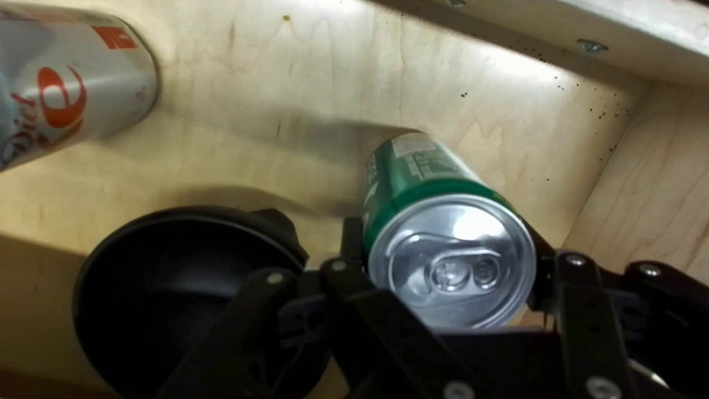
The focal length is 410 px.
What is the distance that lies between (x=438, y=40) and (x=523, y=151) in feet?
0.25

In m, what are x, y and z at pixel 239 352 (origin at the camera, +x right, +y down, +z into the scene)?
(-0.026, 0.033, 0.089)

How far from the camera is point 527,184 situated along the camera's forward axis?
8.93 inches

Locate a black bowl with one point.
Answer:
[183,266]

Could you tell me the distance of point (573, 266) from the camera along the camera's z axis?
0.12m

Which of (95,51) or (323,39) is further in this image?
(323,39)

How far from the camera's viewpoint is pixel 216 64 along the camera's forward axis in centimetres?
20.6

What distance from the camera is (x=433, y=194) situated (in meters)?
0.13

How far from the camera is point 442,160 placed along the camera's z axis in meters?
0.16

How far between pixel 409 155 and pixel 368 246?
5.3 cm

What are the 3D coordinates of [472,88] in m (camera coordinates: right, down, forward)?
(0.059, -0.057, 0.209)

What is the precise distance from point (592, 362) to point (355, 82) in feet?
0.55

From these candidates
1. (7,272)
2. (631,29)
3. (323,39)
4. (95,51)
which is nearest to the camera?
(631,29)

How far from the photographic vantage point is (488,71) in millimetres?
206

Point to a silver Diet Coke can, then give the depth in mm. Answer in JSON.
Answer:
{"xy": [78, 88], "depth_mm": 147}

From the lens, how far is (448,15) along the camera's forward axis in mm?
197

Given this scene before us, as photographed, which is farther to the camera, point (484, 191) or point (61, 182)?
point (61, 182)

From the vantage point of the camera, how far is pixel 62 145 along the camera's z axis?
151 millimetres

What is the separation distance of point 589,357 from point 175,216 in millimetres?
153
